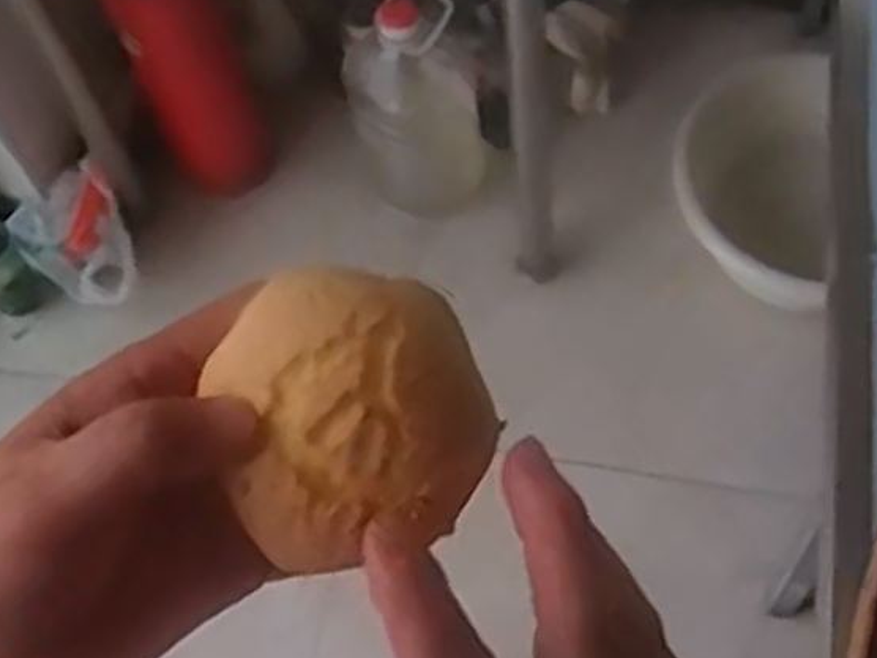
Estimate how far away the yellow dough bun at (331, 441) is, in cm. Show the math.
Opposite edges: (271, 276), (361, 562)
Physical size ~ 7.6 cm
Size in the image = sqrt((361 - 271)**2 + (562 - 276)**2) = 300 px
Focal length ~ 1180 px
Depth = focal length * physical size / size in the image = 1180 * 7.6 / 300 = 29.9 cm
